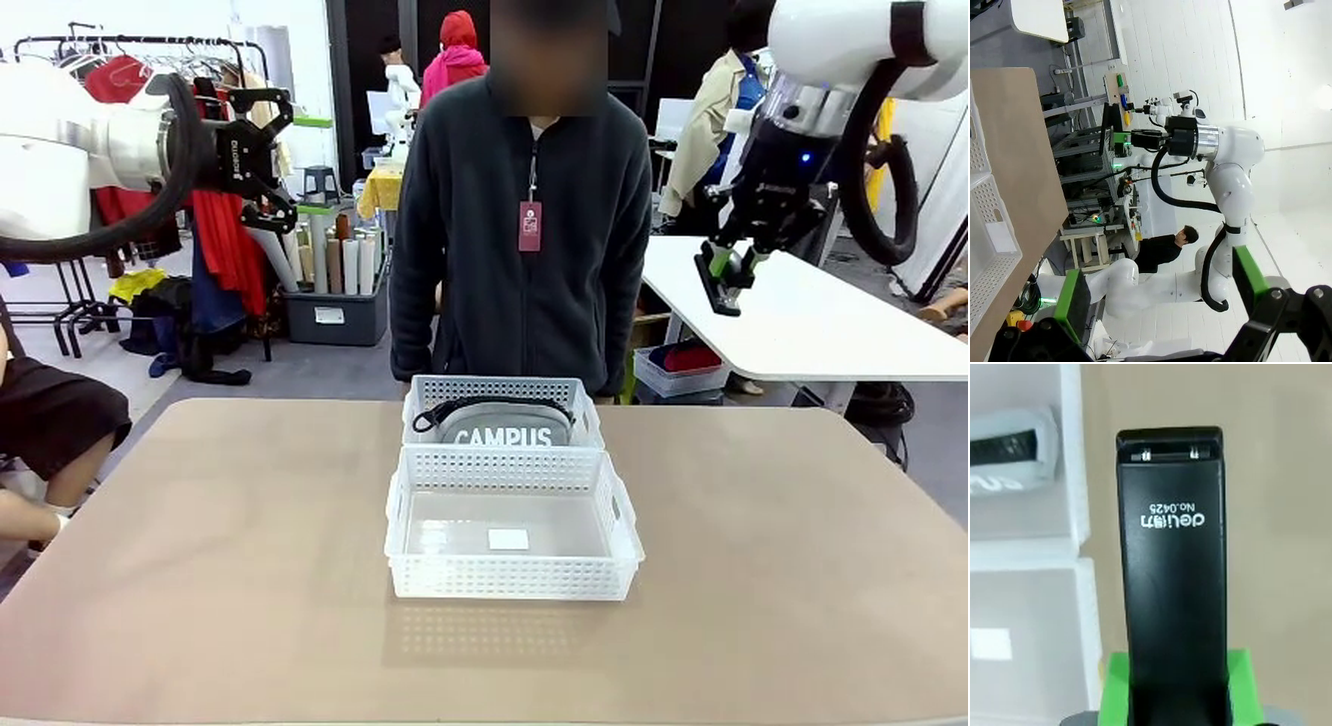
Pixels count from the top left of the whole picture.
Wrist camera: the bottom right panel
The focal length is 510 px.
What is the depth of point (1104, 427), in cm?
48.2
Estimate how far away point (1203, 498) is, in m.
0.12
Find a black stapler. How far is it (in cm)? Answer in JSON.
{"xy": [1169, 601], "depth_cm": 12.1}
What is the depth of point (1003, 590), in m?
0.52
